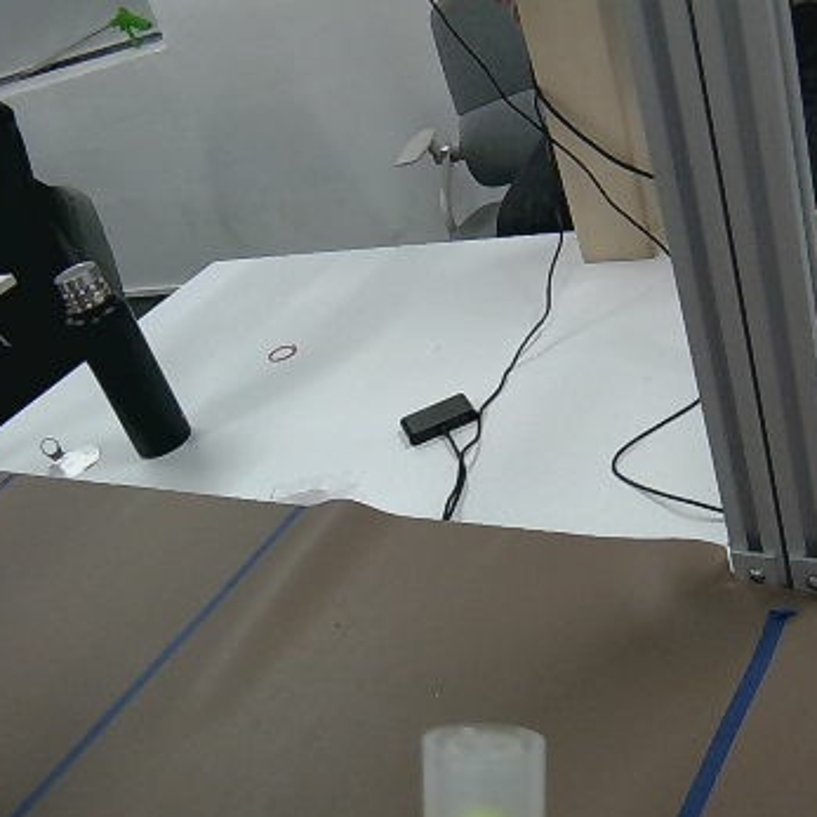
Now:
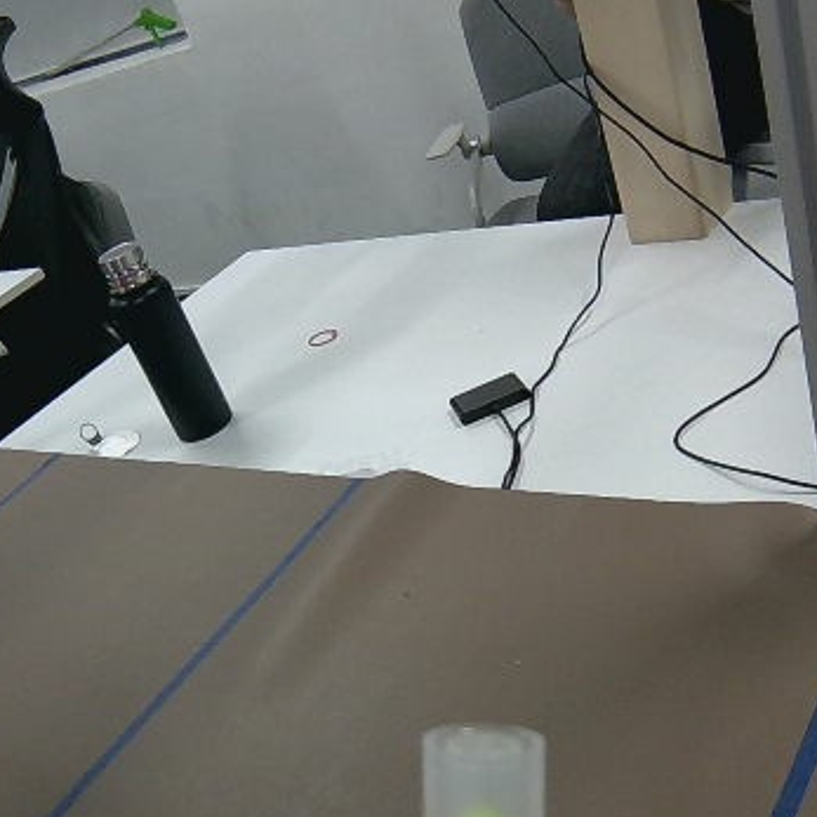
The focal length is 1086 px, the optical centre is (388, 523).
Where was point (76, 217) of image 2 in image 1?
[49, 221]
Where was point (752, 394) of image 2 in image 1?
[687, 420]
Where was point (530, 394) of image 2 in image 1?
[478, 415]
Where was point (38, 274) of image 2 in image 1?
[10, 280]
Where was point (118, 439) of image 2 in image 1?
[79, 454]
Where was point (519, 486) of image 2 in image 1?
[458, 512]
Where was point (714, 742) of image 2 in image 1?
[613, 778]
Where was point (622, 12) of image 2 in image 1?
[570, 39]
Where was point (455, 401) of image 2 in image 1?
[405, 421]
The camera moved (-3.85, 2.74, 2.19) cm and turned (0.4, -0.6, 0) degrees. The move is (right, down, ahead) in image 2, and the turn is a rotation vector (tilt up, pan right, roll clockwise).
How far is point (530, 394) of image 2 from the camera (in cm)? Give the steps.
In image 1: (478, 415)
Lens distortion: small
With the camera's turn undone = (478, 415) rotated by (-0.4, 0.6, 0) degrees = (489, 423)
Shift in x = 489 - 530 = -41 px
Pixels from centre = 489 - 388 = 101 px
Depth = (focal length * move right - pixels from centre * move ahead) / shift = (1086 * (-3.85) - 101 * 2.19) / (-41) = (-4181.1 - 221.19) / (-41) = -4402.29 / (-41) = 107.4 cm
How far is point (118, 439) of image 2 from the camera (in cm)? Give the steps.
In image 1: (79, 454)
Lens distortion: small
With the camera's turn undone = (79, 454) rotated by (-0.4, 0.6, 0) degrees = (91, 462)
Shift in x = 91 - 118 = -27 px
Pixels from centre = 91 - 388 = -297 px
Depth = (focal length * move right - pixels from centre * move ahead) / shift = (1086 * (-3.85) - (-297) * 2.19) / (-27) = (-4181.1 - (-650.43)) / (-27) = -3530.67 / (-27) = 130.8 cm
